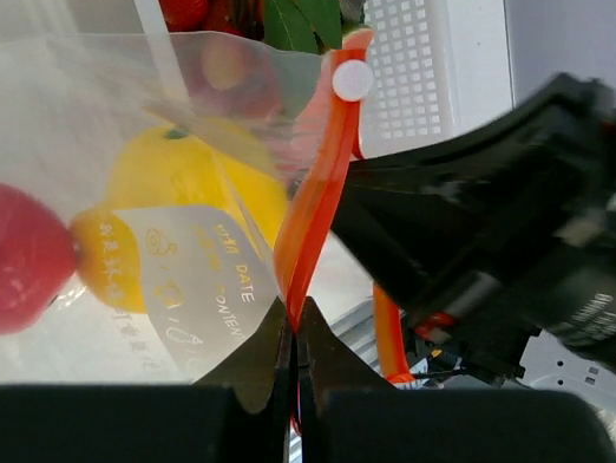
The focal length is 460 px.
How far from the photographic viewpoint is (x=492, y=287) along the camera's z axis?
16.4 cm

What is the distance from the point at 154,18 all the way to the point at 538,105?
0.22 metres

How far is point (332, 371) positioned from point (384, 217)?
10.7 centimetres

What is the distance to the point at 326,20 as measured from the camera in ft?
1.04

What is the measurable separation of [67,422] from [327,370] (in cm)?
5.8

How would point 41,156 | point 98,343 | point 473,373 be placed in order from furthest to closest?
point 473,373, point 98,343, point 41,156

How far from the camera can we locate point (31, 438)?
31 mm

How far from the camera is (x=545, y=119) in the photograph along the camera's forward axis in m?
0.16

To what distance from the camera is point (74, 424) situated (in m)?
0.03

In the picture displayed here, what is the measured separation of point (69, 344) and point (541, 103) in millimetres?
356

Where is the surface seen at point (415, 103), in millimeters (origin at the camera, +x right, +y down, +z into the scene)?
(103, -123, 444)

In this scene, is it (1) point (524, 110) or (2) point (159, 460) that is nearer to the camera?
(2) point (159, 460)

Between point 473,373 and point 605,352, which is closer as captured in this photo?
point 605,352

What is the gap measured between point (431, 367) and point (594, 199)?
0.54m

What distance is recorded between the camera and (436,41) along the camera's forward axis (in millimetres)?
410

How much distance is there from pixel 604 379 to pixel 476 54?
0.41 m

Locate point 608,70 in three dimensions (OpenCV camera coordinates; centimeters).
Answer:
(40.5, -21.7, 62.3)

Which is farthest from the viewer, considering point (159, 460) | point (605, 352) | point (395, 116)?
point (395, 116)

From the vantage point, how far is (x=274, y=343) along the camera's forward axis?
9.9 cm

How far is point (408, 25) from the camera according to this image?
1.376 ft

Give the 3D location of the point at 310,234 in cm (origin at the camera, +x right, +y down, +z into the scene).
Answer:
(0.1, 0.1, 13.1)

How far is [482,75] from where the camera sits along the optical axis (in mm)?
610

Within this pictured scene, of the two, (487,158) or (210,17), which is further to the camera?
(210,17)
